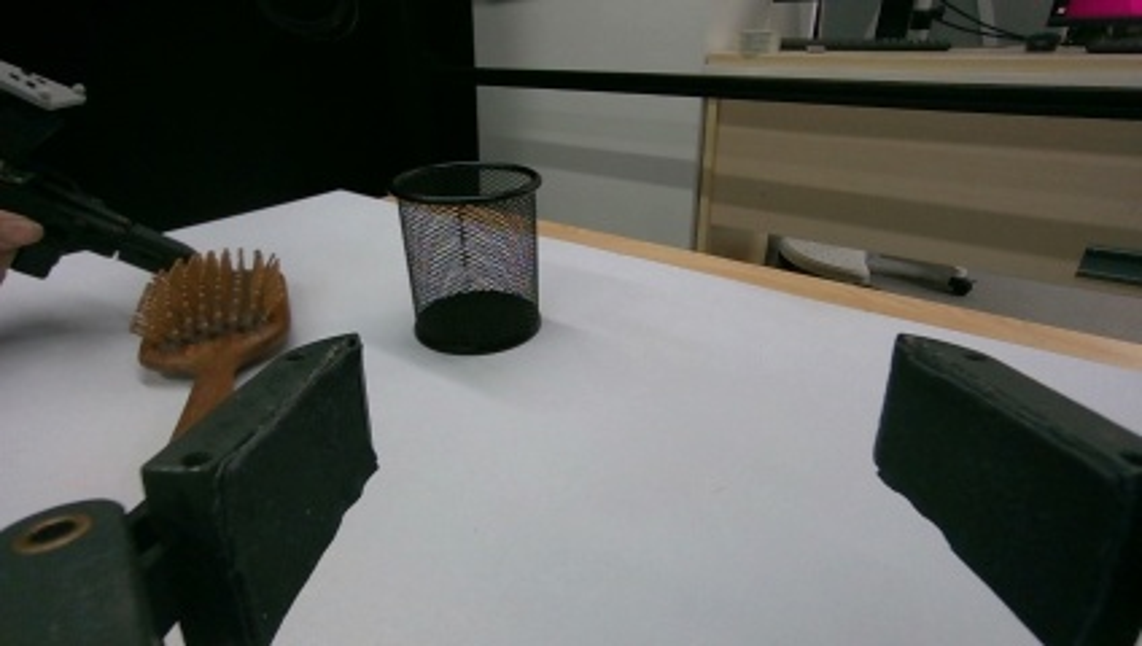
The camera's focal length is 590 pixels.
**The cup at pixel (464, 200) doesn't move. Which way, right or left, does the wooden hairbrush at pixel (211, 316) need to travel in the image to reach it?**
Right.

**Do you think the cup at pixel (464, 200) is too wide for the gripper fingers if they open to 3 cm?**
Yes.

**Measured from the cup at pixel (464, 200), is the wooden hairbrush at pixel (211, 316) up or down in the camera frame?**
Down.

